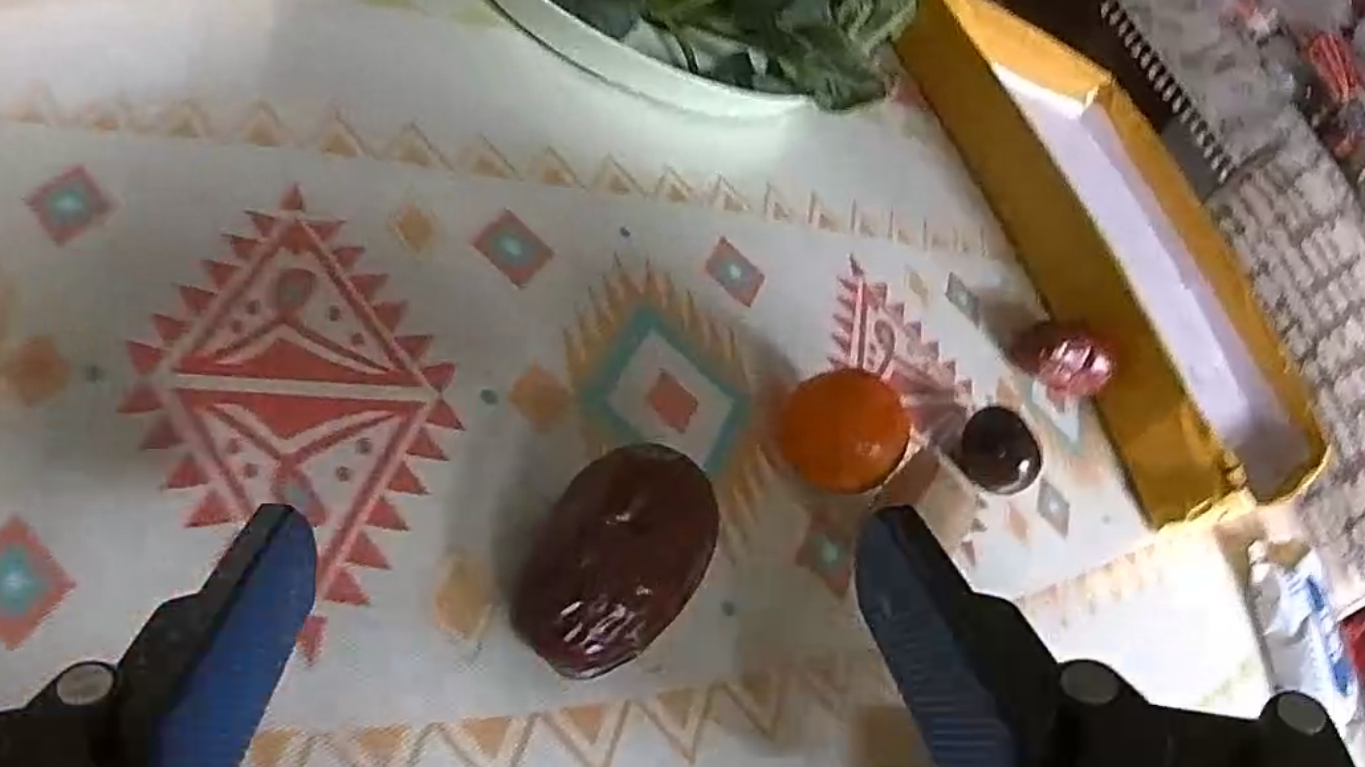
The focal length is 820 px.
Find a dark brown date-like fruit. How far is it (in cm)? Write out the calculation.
Pixel: (626, 539)
Edge pixels: (550, 512), (683, 607)
Apparent size = sqrt((683 - 550)**2 + (607 - 512)**2) = 163 px
Physical size ~ 3.1 cm
Distance = focal length * physical size / apparent size = 820 * 3.1 / 163 = 15.6 cm
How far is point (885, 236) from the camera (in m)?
0.29
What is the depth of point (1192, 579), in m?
0.26
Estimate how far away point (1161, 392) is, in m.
0.26
